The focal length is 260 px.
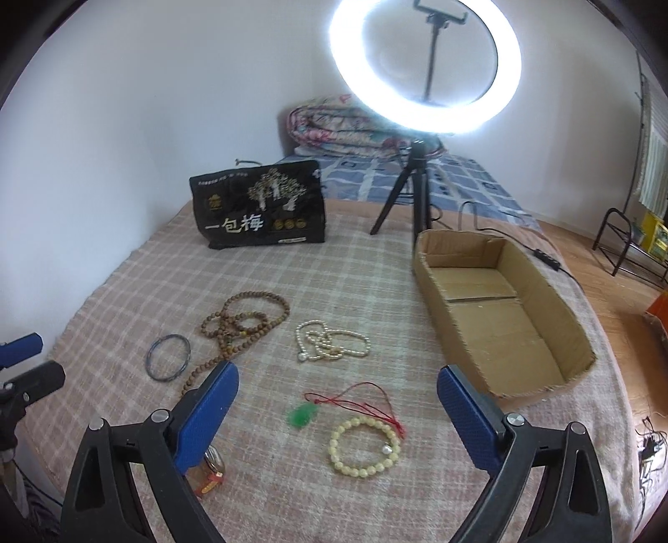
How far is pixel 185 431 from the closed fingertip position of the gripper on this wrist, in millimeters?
84

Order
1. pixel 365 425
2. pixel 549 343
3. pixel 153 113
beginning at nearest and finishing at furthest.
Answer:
pixel 365 425 < pixel 549 343 < pixel 153 113

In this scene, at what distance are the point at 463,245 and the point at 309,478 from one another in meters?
0.368

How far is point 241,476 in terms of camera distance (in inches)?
6.69

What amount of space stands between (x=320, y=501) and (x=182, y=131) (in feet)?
2.602

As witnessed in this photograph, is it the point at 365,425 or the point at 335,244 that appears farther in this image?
the point at 335,244

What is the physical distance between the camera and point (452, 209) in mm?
611

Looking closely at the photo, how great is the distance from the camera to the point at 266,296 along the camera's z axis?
0.342 m

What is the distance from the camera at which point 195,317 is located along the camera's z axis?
0.311 m

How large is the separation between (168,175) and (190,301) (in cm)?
41.7

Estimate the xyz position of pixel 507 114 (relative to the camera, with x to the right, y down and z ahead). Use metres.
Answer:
(1.054, -1.080, 1.029)

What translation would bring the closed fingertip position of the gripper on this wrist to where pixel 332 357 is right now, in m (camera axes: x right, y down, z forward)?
(-0.005, 0.035, 0.135)

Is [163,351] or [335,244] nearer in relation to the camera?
[163,351]

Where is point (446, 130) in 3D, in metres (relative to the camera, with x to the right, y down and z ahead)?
(0.152, -0.222, 0.282)

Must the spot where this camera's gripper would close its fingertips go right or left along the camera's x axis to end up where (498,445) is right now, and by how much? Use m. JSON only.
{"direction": "right", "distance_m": 0.048}

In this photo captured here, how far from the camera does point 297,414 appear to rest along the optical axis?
21.8 cm

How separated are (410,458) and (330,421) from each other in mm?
81

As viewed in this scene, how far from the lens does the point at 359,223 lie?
50.0 centimetres

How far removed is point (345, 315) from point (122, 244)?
0.517 m

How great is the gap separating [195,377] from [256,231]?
0.273 metres

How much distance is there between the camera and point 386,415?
213mm

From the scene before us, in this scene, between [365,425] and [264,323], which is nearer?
[365,425]

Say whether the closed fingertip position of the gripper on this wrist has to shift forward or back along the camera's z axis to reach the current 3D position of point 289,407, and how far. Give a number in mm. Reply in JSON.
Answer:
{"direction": "forward", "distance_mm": 94}

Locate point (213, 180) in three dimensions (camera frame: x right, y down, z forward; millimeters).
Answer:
(-207, -186, 372)

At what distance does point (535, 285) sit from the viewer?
0.281 metres

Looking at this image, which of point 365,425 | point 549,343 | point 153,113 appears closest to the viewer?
point 365,425

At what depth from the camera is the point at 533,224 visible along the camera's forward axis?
1.888ft
